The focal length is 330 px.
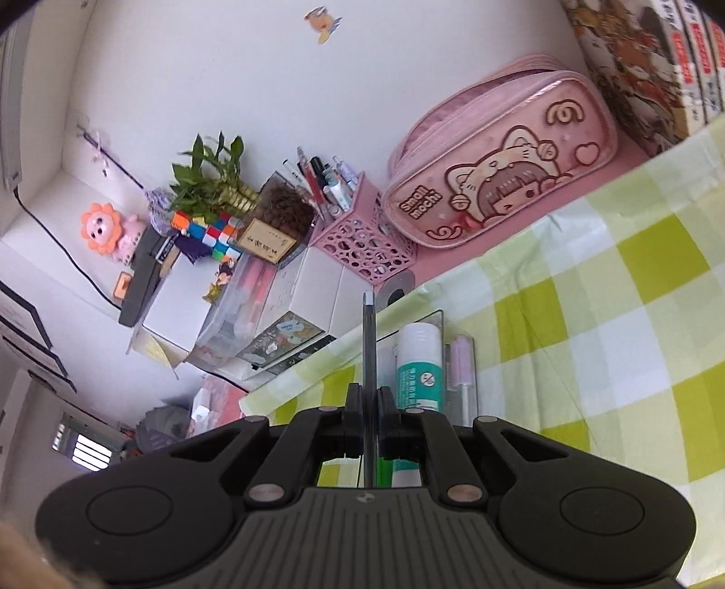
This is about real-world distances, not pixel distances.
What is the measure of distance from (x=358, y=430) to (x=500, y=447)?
0.041m

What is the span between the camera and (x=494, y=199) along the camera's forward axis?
0.860ft

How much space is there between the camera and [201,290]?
0.387 meters

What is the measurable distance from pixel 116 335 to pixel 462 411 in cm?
99.0

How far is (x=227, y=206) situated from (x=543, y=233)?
0.328 metres

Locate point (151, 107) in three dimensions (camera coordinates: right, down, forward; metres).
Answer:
(-0.256, -0.249, 0.288)

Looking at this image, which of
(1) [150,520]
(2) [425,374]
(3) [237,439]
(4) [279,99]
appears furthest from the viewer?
(4) [279,99]

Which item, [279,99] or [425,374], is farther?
[279,99]

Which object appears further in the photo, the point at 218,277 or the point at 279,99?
the point at 218,277

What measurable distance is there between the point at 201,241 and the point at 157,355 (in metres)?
0.157

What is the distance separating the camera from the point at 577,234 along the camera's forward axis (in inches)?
8.37

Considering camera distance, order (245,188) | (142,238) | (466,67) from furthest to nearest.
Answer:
(142,238), (245,188), (466,67)

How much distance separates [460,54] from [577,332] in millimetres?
262

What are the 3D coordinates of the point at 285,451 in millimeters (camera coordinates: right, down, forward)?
(-18, 31, 71)

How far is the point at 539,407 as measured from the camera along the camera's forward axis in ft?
0.609

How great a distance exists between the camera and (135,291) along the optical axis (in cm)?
34.7

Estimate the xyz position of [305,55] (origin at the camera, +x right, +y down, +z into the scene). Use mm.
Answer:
(-58, -251, 252)

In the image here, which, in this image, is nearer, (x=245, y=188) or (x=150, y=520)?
(x=150, y=520)

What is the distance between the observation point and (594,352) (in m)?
0.172

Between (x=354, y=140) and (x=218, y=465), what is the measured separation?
346 millimetres

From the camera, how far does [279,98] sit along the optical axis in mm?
293

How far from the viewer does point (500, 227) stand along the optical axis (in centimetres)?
28.6

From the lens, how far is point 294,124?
31.8 cm
